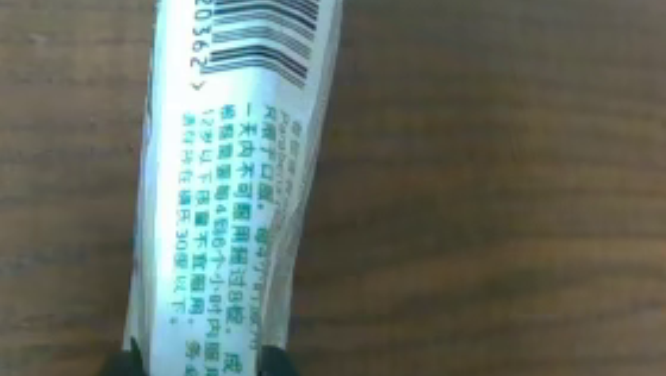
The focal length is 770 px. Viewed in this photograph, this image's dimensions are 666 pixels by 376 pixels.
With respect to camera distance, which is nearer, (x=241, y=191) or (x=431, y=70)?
(x=241, y=191)

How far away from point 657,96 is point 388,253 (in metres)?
0.070

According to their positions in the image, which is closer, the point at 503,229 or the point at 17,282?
the point at 17,282

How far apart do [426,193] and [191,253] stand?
7.3 centimetres

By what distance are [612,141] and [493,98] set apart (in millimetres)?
26

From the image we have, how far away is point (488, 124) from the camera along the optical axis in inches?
6.24

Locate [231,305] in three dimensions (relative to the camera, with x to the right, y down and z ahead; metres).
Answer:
(-0.011, 0.013, 0.086)

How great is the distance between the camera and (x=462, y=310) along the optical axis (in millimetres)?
147

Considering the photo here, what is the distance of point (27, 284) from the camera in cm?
12.5

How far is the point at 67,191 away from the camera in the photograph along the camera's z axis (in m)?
0.130

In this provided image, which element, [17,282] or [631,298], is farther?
[631,298]

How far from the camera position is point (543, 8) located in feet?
0.558

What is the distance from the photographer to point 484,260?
0.151 meters

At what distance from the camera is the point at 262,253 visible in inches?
3.47

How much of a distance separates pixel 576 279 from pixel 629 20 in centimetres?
5.9

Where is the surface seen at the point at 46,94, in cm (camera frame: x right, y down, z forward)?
(-5.2, -1.7, 13.3)

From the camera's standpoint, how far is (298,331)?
13.7cm

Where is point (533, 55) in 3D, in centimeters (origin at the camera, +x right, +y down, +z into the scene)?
(4.0, -2.7, 16.6)

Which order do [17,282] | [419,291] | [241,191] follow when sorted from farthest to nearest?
[419,291], [17,282], [241,191]

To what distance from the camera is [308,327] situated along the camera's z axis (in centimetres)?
13.7

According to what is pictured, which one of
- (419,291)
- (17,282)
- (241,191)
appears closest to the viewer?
(241,191)

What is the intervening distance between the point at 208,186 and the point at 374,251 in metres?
0.063
